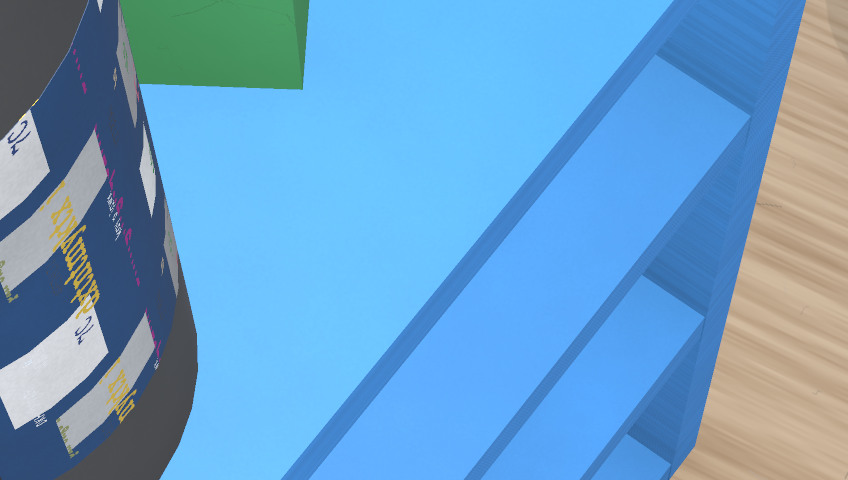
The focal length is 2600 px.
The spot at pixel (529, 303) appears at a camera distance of 65 cm.
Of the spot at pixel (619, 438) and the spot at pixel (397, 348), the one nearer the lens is the spot at pixel (397, 348).
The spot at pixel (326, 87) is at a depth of 52 cm.
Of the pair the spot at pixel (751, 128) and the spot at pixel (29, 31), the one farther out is the spot at pixel (751, 128).
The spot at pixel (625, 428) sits 79 cm from the camera.
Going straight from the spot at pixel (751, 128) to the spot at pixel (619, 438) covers 14 cm.
